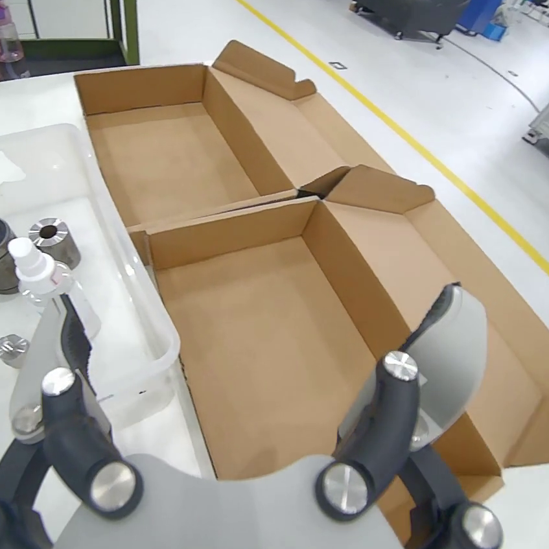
(1) If the robot picked up the white cap near (34,266) and set it down at the silver cylinder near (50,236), would the object move farther from the camera or closer to the camera?
Solution: farther
(2) In which horizontal direction must the silver cylinder be translated to be centred in the frame?
Solution: right
(3) Which lateral direction should the white cap near (34,266) be displaced in so that it is horizontally centred in the frame, the camera remaining stationary?
Solution: right
